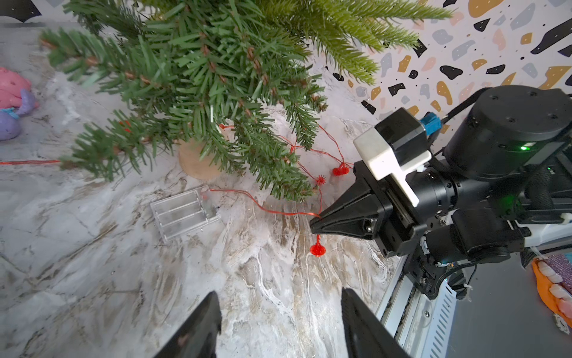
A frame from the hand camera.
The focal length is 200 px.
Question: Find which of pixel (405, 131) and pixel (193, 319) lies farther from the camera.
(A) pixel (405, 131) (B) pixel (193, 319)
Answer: (A)

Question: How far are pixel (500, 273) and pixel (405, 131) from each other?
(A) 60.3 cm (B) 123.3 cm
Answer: (A)

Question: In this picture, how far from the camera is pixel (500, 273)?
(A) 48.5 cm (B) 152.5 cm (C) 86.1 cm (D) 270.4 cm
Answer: (A)

